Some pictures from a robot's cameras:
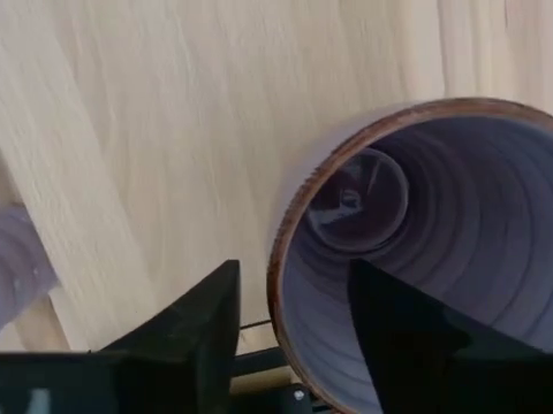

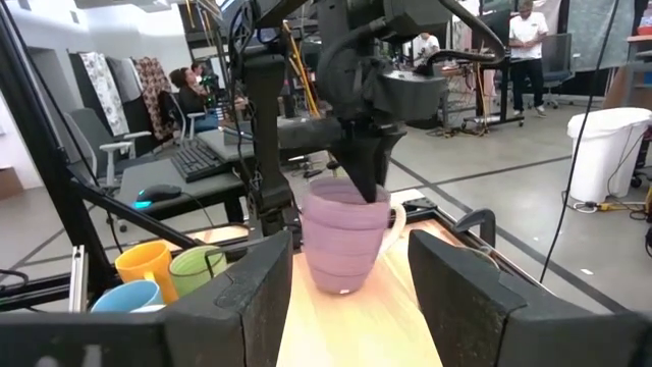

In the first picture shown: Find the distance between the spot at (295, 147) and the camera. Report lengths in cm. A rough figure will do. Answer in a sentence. From the lens, the spot at (295, 147) is about 18 cm away.
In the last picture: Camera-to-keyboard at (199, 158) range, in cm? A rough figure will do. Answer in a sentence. The keyboard at (199, 158) lies at roughly 123 cm from the camera.
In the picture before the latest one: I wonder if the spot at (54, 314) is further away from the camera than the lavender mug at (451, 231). yes
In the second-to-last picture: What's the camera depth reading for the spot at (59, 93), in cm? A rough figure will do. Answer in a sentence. The spot at (59, 93) lies at roughly 17 cm from the camera.
